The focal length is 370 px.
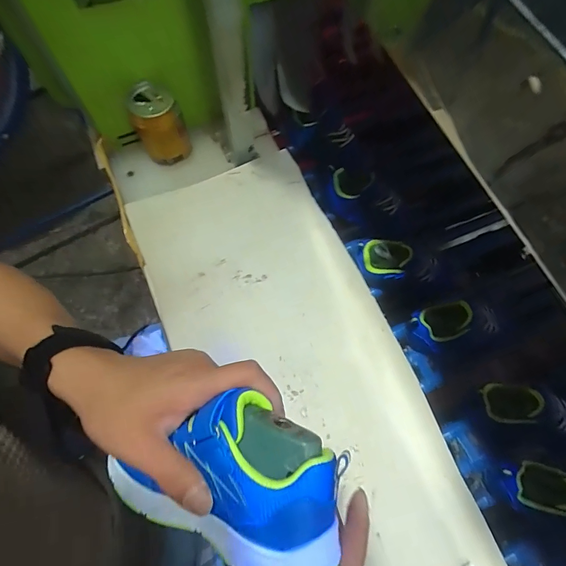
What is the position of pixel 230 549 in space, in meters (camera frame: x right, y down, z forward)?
(-0.030, 0.154, 0.212)

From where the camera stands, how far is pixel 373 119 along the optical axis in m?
0.58

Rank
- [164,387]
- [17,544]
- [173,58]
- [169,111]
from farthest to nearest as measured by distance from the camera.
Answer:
[173,58]
[169,111]
[17,544]
[164,387]

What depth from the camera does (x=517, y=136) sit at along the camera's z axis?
0.64 metres

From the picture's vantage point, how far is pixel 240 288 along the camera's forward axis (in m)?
0.46

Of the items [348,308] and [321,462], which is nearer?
[321,462]

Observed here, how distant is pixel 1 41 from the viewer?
0.95 meters

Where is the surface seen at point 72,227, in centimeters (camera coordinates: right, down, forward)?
(-72.8, -19.2, 126.9)

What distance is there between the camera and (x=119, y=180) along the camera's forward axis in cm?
51.8

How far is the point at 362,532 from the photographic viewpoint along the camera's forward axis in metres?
0.22

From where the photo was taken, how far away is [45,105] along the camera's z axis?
1290mm

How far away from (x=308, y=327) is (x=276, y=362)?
2.17 inches

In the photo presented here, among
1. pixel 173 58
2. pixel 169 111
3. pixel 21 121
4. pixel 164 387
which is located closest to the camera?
pixel 164 387

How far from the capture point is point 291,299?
0.45 m

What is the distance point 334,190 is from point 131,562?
526mm

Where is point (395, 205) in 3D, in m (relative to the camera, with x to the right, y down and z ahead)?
(0.162, -0.113, 0.530)

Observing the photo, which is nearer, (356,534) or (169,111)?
(356,534)

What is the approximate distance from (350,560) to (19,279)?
0.34 m

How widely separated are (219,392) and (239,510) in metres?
0.07

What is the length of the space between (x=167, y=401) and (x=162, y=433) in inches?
0.75

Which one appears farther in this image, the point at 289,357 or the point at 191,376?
the point at 289,357

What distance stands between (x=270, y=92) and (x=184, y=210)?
22.4 cm

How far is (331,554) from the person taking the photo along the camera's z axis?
0.21 metres
